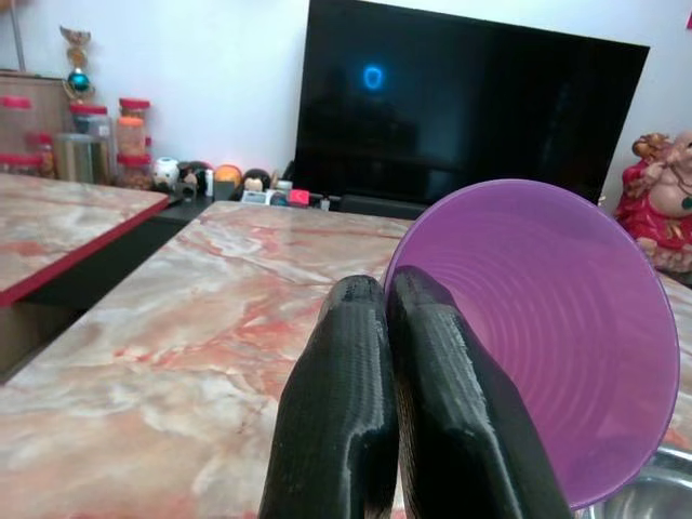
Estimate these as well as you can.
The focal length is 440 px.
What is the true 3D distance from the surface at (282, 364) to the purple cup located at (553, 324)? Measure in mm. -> 311 mm
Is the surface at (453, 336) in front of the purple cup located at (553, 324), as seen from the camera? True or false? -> true
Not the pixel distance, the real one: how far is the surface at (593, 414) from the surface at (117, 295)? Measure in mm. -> 504 mm
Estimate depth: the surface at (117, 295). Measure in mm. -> 497 mm
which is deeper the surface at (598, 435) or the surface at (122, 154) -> the surface at (122, 154)
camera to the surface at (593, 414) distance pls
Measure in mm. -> 114 mm
